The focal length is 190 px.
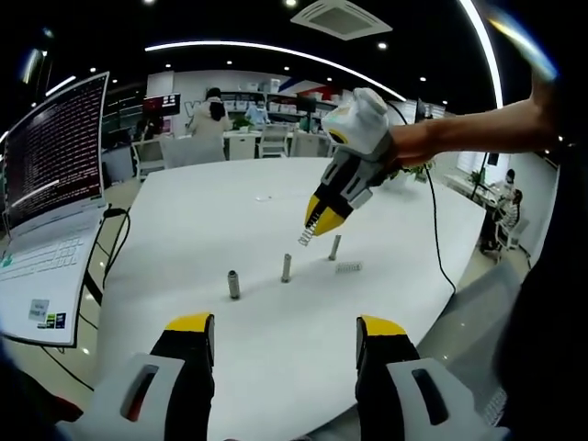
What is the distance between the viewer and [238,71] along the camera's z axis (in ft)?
13.710

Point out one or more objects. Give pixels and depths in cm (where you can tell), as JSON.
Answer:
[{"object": "open laptop", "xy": [50, 193]}, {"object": "loose spring", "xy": [349, 267], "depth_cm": 38.2}]

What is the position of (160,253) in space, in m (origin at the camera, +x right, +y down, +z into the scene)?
(-0.286, 0.053, 0.359)

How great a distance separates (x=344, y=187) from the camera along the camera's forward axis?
271 millimetres

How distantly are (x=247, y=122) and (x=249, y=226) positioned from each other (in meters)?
3.480

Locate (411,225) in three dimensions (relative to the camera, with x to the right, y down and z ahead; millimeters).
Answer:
(421, -12, 580)

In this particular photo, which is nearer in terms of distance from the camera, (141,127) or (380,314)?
(380,314)

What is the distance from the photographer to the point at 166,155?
0.956 m

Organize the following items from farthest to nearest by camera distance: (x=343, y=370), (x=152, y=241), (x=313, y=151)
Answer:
(x=313, y=151)
(x=152, y=241)
(x=343, y=370)

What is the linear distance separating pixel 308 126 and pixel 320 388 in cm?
444.0

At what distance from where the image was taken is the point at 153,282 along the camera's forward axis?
0.948 feet

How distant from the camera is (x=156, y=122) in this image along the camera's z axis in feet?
5.485

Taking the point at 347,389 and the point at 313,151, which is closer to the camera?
the point at 347,389

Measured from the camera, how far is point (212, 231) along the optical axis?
0.452 meters

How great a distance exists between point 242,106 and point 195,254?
5566mm

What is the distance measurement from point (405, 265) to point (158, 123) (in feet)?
8.598

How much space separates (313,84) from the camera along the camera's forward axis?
507.4 centimetres

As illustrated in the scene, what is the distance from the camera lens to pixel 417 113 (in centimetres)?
148.0
